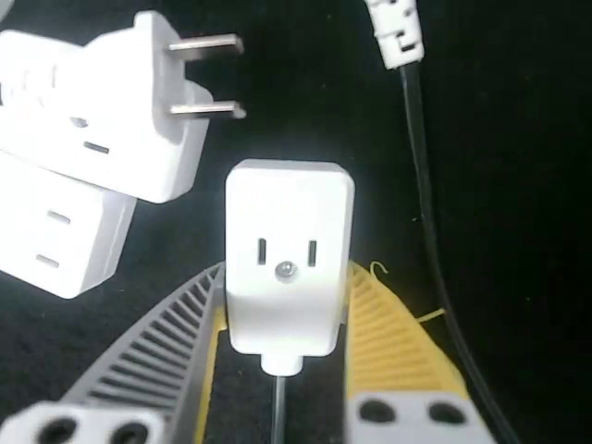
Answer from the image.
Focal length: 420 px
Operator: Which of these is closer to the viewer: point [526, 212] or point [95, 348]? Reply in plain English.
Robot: That would be point [526, 212].
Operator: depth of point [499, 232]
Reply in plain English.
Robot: 0.120 m or so.
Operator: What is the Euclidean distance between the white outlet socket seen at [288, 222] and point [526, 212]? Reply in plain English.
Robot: I'd say 0.067 m.
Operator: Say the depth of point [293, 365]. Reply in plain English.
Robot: The depth is 0.122 m.
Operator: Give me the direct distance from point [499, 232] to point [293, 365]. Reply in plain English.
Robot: 0.070 m
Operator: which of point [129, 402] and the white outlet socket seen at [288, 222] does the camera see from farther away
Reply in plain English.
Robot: The white outlet socket seen at [288, 222] is farther.
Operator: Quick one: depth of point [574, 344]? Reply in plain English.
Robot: Maybe 0.124 m.
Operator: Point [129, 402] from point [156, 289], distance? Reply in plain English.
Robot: I get 0.061 m.
